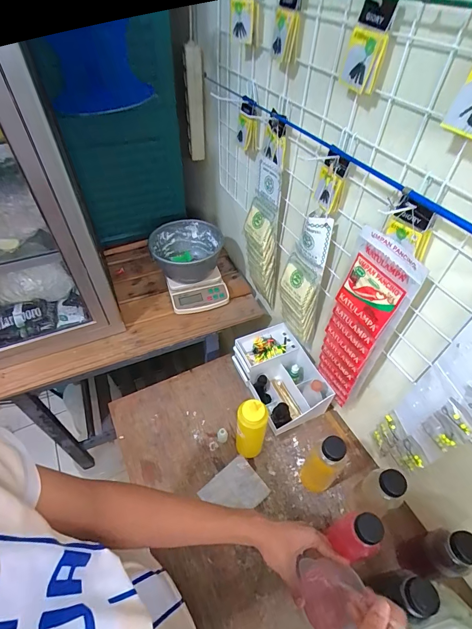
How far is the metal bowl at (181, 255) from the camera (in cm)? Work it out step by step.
Opposite edges: (148, 245), (223, 245)
Actual size ≈ 20.8 cm
Size in the image = 223 - 148 = 75 px
Focal length ≈ 330 px
Depth = focal length × actual size / size in the image = 330 × 20.8 / 75 = 91.5 cm
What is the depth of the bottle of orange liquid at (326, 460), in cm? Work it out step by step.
Opposite edges: (342, 439), (306, 489)
Actual size ≈ 11.9 cm
Size in the image = √((342 - 306)² + (489 - 439)²) = 62 px
Depth = focal length × actual size / size in the image = 330 × 11.9 / 62 = 63.3 cm
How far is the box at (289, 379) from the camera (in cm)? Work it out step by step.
Opposite edges: (255, 332), (308, 421)
Actual size ≈ 25.4 cm
Size in the image = √((308 - 255)² + (421 - 332)²) = 104 px
Depth = focal length × actual size / size in the image = 330 × 25.4 / 104 = 80.6 cm
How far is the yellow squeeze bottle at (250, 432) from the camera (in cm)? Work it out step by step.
Opposite edges: (253, 398), (251, 459)
Actual size ≈ 12.4 cm
Size in the image = √((253 - 251)² + (459 - 398)²) = 61 px
Depth = focal length × actual size / size in the image = 330 × 12.4 / 61 = 67.1 cm
